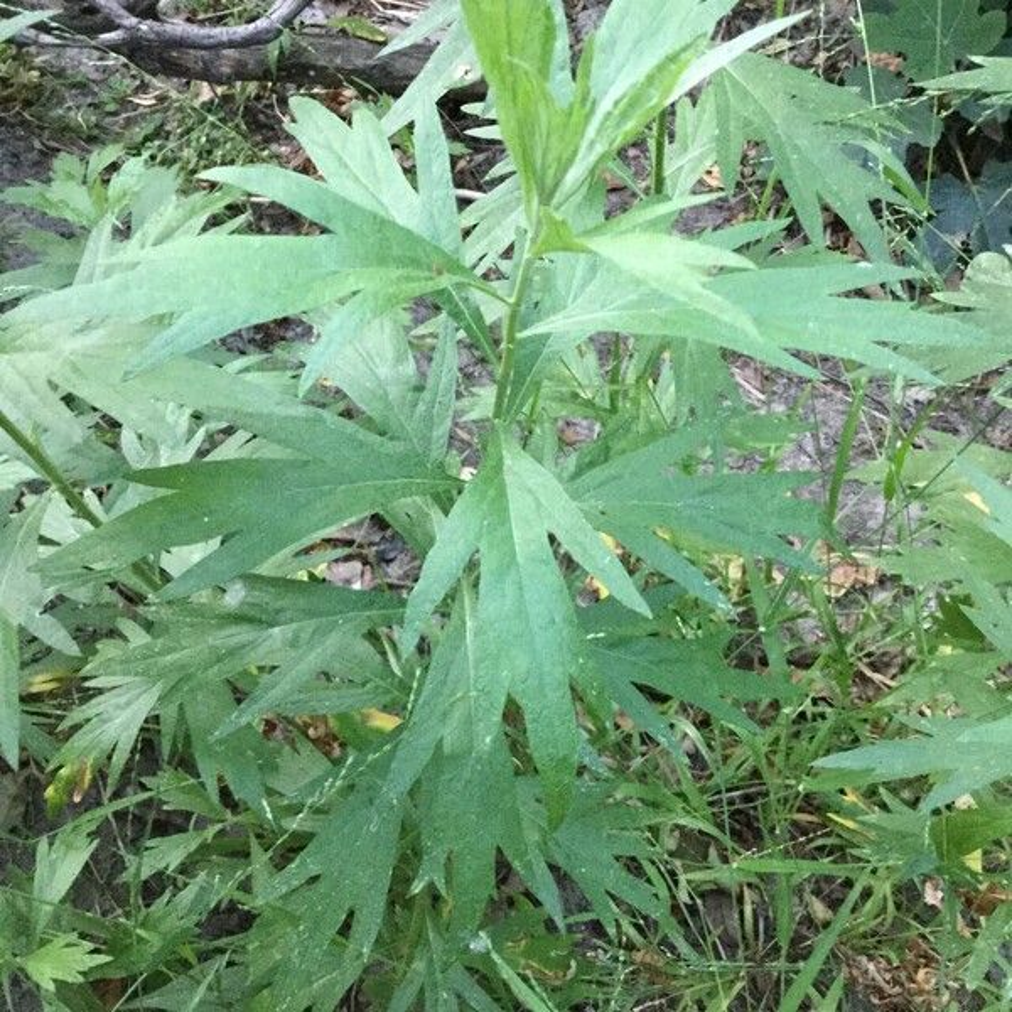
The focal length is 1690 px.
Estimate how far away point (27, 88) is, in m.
2.123
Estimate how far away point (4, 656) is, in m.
1.278
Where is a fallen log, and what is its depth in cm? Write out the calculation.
Pixel: (289, 63)
Endpoints: (113, 49), (474, 93)
Apparent size = √((474 − 113)² + (93 − 49)²) = 364 px
Actual size ≈ 45.0 cm
Depth = focal length × actual size ÷ apparent size = 1690 × 45.0 ÷ 364 = 208.9 cm
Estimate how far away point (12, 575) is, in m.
1.281
